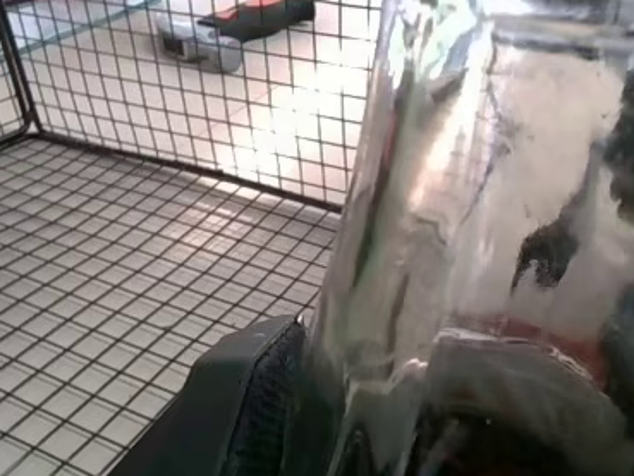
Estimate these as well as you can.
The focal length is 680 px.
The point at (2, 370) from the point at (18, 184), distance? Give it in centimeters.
Roughly 14.9 cm in a straight line.
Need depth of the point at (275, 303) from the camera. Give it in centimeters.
Looks like 28.2 cm.
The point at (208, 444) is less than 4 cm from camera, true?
no
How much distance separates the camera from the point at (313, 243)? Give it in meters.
I'd say 0.318 m.
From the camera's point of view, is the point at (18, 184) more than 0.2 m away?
yes
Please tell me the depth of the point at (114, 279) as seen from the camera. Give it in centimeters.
Maybe 29.9 cm.
